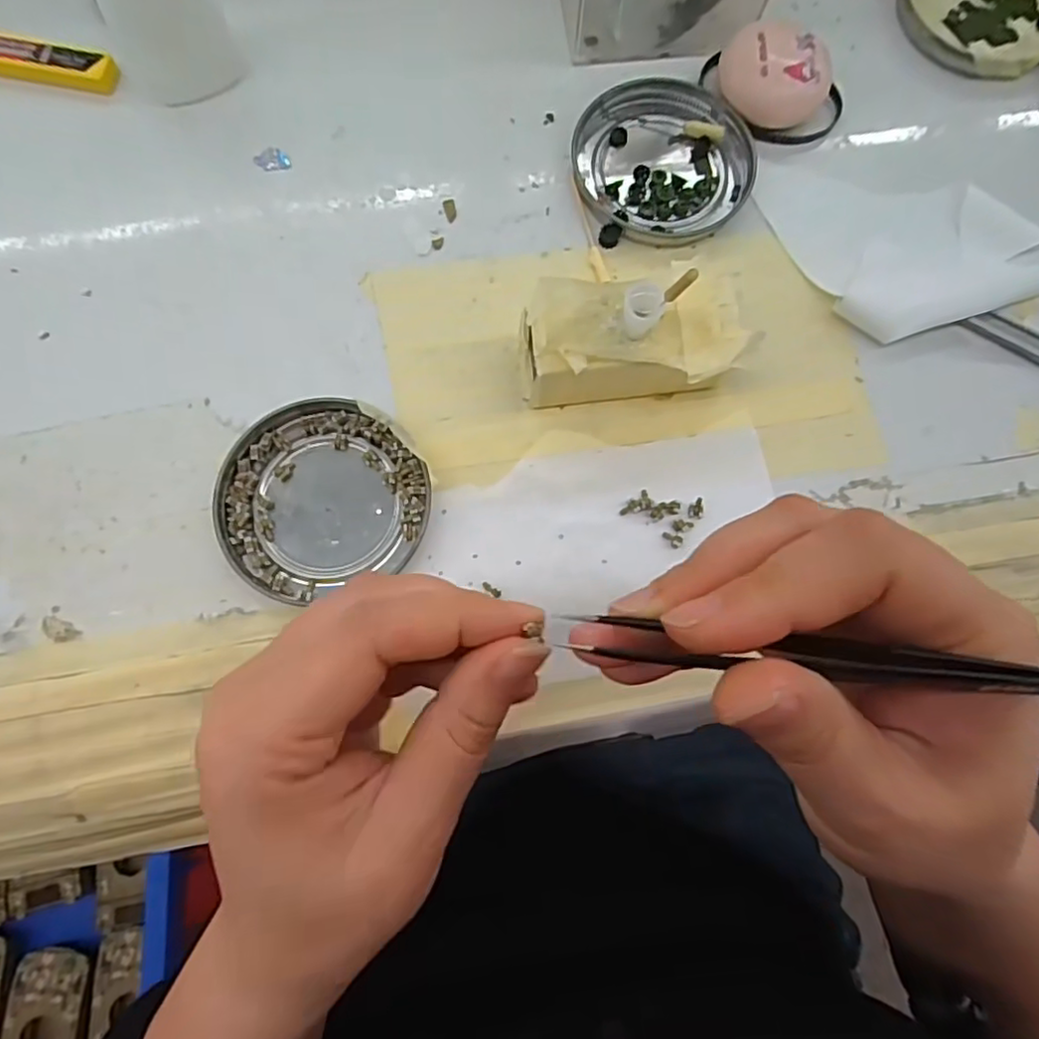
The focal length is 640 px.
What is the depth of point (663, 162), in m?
0.282
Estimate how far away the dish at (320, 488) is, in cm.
24.9
